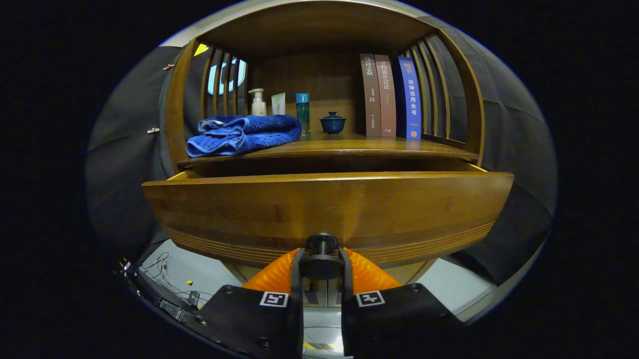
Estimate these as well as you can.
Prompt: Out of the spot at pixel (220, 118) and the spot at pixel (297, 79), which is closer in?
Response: the spot at pixel (220, 118)

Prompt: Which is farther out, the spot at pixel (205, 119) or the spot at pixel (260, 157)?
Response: the spot at pixel (205, 119)

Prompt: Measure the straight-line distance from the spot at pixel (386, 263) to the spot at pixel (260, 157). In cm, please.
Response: 20.6 centimetres

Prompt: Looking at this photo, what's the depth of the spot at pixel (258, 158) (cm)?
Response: 19.8 centimetres

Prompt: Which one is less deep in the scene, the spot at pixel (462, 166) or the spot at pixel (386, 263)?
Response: the spot at pixel (386, 263)

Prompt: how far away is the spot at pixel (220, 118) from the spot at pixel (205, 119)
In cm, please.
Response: 3.5 centimetres

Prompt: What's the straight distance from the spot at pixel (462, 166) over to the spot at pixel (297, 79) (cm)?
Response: 53.5 centimetres

